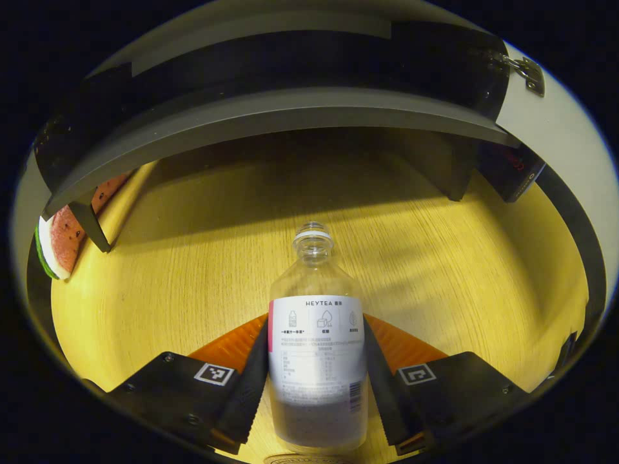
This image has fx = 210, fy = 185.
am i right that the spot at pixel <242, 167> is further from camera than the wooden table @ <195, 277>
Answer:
Yes
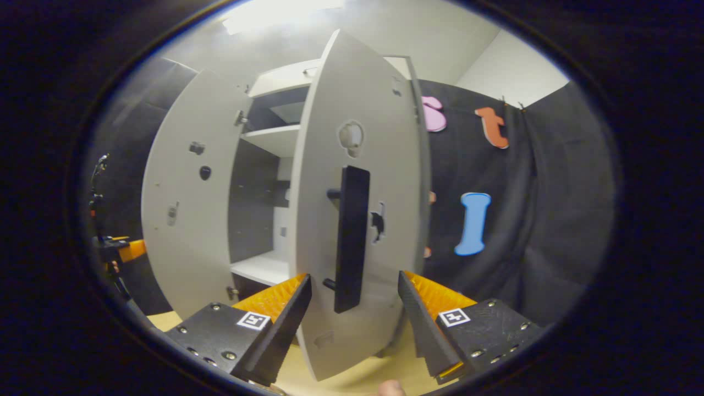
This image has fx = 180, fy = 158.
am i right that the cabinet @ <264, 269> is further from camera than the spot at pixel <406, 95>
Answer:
Yes
